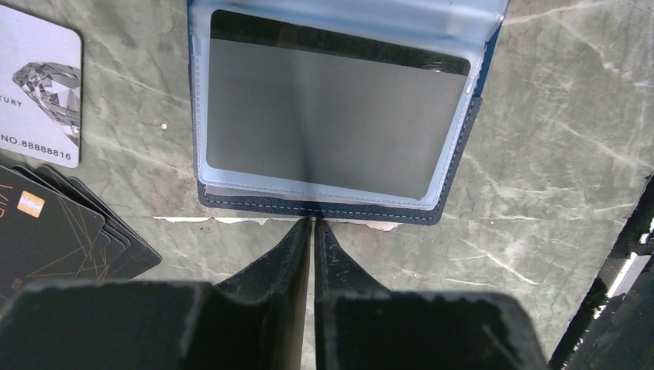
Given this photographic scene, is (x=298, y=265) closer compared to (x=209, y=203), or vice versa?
(x=298, y=265)

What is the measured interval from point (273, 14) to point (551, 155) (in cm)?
12.2

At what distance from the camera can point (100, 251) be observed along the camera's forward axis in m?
0.154

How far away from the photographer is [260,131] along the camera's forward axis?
0.119 metres

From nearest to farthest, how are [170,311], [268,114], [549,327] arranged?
[170,311]
[268,114]
[549,327]

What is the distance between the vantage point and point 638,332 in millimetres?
192

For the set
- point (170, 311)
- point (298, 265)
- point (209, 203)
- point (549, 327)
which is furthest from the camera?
point (549, 327)

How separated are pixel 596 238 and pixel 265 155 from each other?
0.530 feet

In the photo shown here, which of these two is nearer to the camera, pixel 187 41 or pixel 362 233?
pixel 187 41

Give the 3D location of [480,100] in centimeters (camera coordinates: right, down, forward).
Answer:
(5.6, -3.1, 12.3)

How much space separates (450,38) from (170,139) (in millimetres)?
109

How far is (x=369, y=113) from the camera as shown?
0.117 meters

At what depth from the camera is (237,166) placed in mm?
125

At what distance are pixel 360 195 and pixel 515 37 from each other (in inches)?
3.09

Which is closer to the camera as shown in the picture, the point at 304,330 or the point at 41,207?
the point at 304,330

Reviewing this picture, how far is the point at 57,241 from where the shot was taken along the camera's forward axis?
0.149m

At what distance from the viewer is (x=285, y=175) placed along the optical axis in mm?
127

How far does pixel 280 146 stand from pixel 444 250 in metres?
0.095

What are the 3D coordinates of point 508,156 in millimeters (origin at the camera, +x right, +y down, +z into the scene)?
(75, -12, 138)

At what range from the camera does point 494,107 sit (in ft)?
0.421

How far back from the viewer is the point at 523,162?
140 mm

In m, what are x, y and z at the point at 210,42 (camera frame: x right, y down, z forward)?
(-0.037, -0.045, 0.105)

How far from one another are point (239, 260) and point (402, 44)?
0.389 feet
